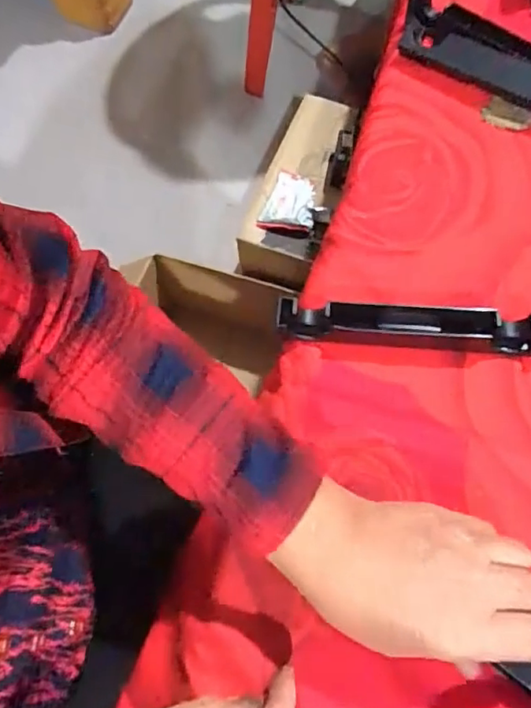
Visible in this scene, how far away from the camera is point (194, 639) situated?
1.183ft

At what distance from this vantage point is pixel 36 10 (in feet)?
4.188

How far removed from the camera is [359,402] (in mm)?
412

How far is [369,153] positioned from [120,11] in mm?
1276

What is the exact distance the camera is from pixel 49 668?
1.207 feet

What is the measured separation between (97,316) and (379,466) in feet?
0.701

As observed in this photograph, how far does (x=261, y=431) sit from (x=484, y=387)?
0.193 m

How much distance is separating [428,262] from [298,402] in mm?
164

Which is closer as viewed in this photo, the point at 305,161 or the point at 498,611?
the point at 498,611

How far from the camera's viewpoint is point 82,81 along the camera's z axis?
1319 mm

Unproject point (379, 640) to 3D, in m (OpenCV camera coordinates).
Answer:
(0.059, 0.146, 0.302)

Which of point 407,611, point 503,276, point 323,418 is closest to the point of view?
point 407,611

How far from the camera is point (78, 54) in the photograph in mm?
1308

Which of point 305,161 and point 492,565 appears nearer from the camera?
point 492,565

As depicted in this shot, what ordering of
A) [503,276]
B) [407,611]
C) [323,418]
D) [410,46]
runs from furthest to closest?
1. [410,46]
2. [503,276]
3. [323,418]
4. [407,611]

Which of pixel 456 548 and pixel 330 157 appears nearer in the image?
pixel 456 548

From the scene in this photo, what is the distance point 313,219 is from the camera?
81.8 centimetres

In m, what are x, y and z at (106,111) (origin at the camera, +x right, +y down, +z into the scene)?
(-0.393, -0.609, 1.341)

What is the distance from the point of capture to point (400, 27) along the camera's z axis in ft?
1.867

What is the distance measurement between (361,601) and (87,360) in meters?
0.192

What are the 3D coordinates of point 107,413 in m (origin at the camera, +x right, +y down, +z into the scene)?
(-0.085, 0.030, 0.309)

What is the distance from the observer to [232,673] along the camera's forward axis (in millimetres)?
348

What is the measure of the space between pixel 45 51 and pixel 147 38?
0.246m
